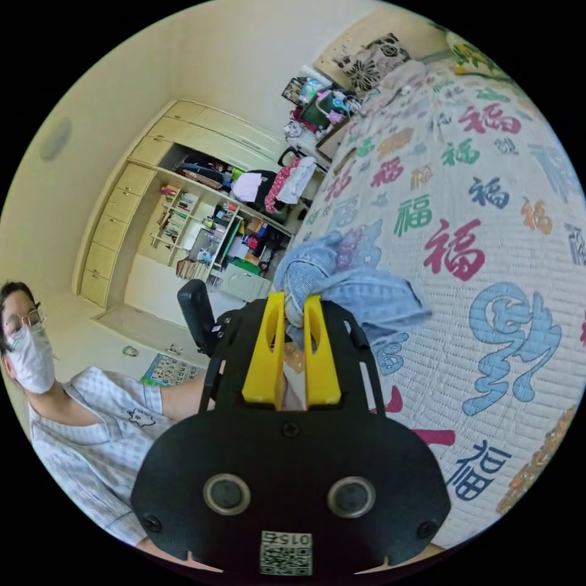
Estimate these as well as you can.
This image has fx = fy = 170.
Measured from the camera, the spot at pixel (238, 236) is two hundred fifty centimetres away.
Of the two, the spot at pixel (436, 270) and the spot at pixel (150, 245), the farther is the spot at pixel (150, 245).
Along the camera's viewing axis, the spot at pixel (240, 276) is two hundred thirty-seven centimetres out.
The distance from the camera to the spot at pixel (183, 327) comes out to two hundred fifty-two centimetres.
The camera depth at the spot at pixel (234, 359) is seven centimetres.
Seen from the camera, the spot at pixel (147, 231) lies at a depth of two hundred eleven centimetres.
